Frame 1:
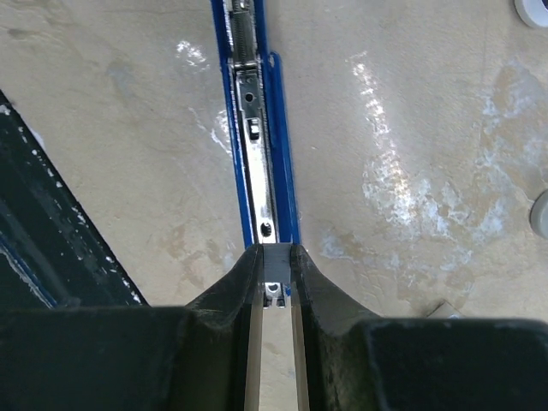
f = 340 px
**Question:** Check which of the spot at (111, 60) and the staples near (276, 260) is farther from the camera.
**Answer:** The spot at (111, 60).

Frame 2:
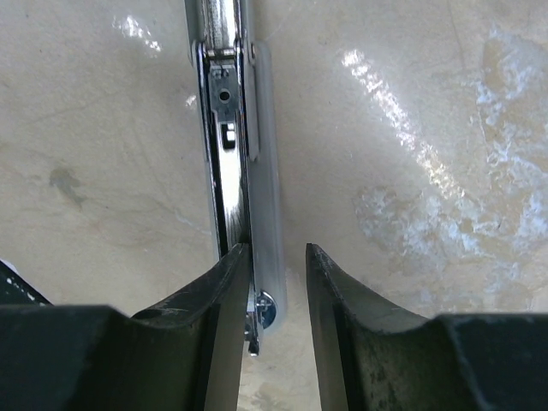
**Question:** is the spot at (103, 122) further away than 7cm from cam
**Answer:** Yes.

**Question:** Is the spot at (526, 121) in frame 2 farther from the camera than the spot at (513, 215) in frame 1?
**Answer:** No.

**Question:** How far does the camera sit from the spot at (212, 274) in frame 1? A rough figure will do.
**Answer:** 23cm.

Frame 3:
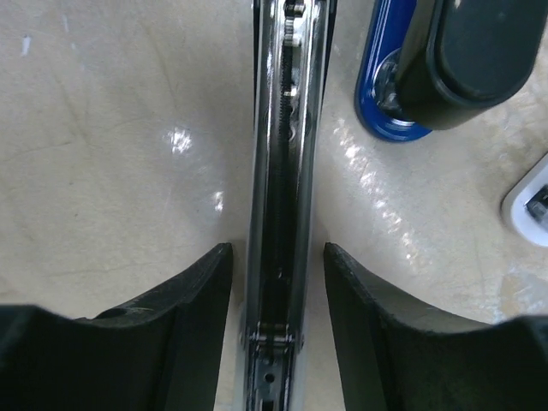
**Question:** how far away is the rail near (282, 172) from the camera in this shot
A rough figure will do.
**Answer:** 12cm.

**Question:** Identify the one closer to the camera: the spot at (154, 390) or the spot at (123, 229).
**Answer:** The spot at (154, 390).

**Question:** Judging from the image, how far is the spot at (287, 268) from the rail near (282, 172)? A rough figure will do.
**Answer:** 4cm.

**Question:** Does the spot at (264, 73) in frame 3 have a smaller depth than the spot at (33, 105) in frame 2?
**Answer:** Yes.

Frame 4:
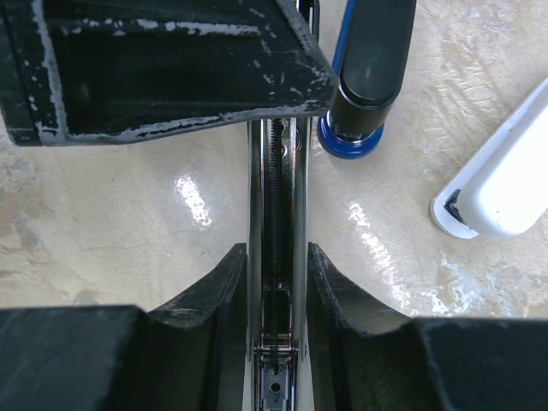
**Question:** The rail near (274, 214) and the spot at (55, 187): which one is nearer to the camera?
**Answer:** The rail near (274, 214).

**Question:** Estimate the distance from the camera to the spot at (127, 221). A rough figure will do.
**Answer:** 20cm.

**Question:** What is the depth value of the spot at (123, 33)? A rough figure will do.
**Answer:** 7cm.

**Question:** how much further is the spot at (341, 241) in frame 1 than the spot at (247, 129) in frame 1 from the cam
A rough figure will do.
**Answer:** 5cm.

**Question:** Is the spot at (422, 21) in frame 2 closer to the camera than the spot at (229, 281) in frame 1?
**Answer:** No.

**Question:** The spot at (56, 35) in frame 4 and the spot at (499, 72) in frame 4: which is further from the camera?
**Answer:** The spot at (499, 72) in frame 4.

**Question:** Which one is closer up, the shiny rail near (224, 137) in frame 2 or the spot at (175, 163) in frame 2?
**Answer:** The shiny rail near (224, 137) in frame 2.

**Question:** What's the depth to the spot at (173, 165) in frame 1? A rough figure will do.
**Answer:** 21cm.

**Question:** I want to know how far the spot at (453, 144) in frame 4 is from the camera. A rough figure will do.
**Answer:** 19cm.

